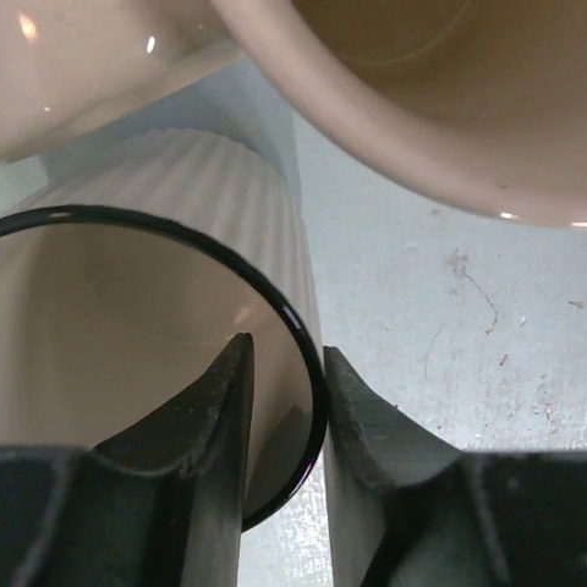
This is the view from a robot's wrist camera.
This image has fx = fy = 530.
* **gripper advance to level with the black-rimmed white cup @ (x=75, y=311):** 0.027 m
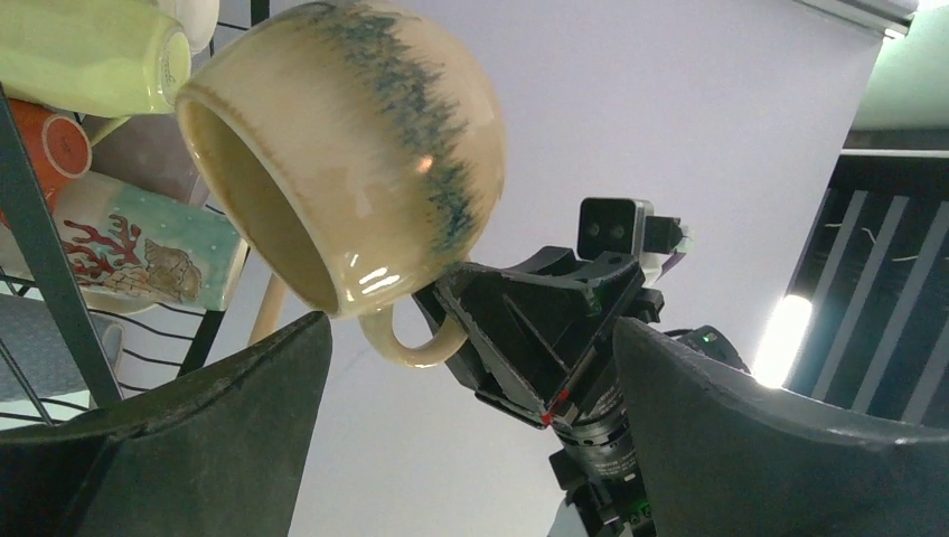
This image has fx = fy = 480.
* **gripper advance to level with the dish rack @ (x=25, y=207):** 0.040 m
